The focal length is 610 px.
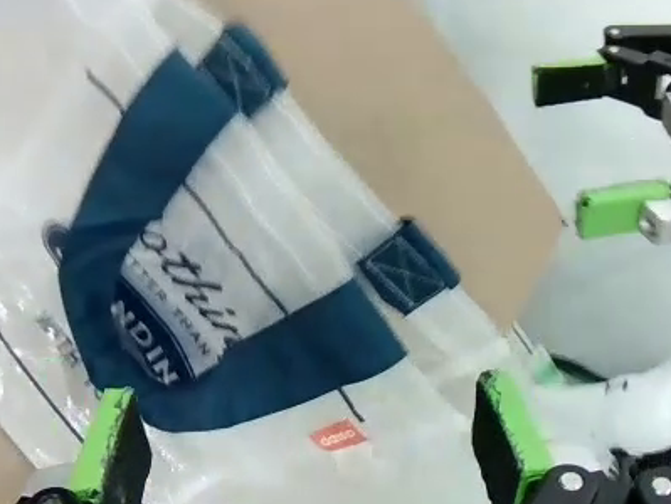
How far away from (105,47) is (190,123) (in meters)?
0.06

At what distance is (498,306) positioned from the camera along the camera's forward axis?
67.3cm

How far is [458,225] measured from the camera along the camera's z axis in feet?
2.20

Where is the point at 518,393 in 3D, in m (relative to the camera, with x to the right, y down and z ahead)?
(0.040, 0.031, 0.127)

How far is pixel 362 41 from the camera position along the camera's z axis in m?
0.67

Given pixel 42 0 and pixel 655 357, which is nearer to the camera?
pixel 42 0

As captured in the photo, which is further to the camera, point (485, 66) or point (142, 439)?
point (485, 66)

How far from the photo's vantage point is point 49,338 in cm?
38.1

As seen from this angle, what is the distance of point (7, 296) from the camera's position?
0.36 m

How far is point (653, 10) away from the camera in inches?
40.28

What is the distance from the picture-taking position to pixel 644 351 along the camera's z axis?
1.50 meters

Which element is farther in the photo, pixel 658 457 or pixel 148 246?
pixel 658 457

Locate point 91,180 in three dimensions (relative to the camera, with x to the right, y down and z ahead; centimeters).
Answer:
(-11.4, -3.3, 26.8)

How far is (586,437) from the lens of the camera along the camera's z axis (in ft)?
2.42

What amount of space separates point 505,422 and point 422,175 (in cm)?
55.6

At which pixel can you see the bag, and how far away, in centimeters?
[190, 273], 28.2 centimeters

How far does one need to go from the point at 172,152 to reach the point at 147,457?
148mm

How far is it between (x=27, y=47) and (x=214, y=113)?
0.429 ft
